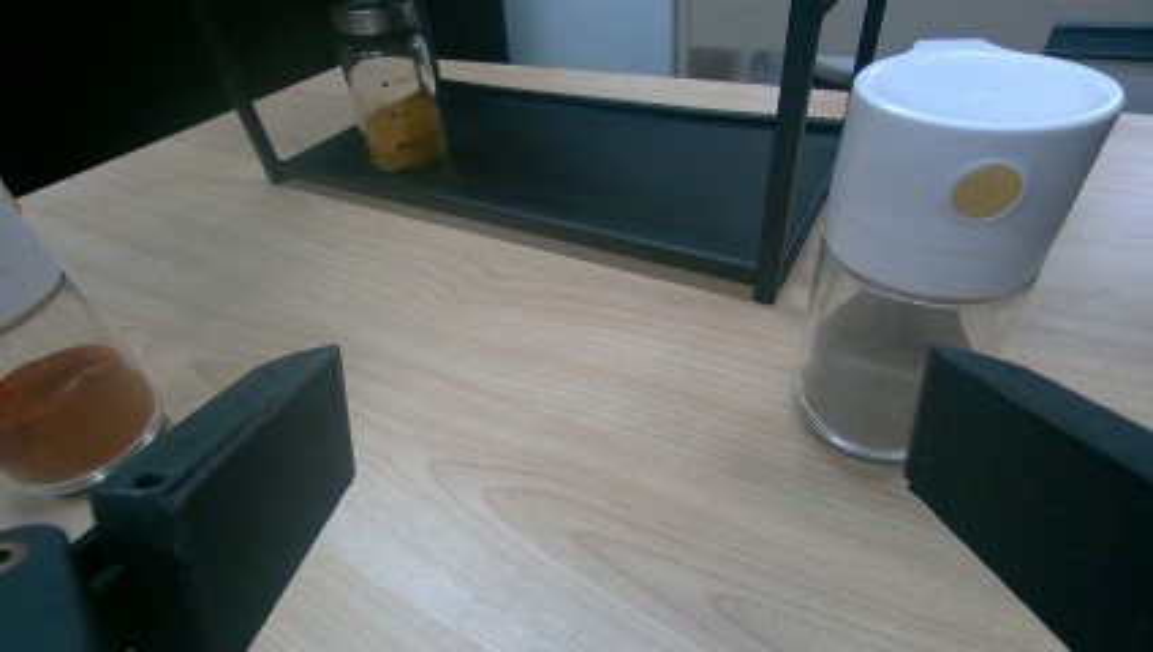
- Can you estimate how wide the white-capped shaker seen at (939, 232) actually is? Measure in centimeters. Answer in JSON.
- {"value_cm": 5}
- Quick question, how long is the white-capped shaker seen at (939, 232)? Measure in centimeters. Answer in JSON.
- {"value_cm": 12}
